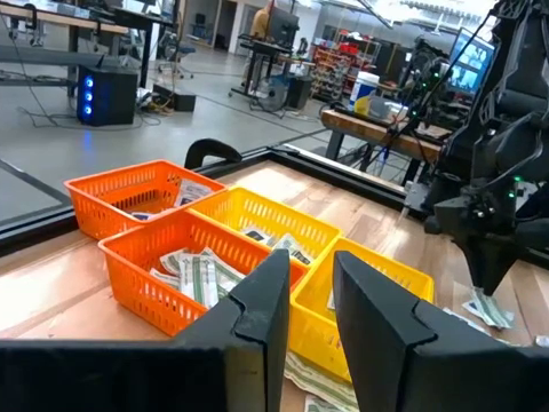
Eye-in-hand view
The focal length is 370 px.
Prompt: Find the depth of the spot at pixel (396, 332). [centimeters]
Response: Its depth is about 6.3 centimeters.

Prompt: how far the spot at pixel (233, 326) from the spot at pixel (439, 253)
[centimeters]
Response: approx 56.4 centimeters

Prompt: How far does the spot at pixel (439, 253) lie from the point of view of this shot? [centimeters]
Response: Looks like 56.0 centimeters.

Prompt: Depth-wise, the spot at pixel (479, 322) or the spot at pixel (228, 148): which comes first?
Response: That would be the spot at pixel (479, 322).

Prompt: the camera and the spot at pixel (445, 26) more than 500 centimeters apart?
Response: No.

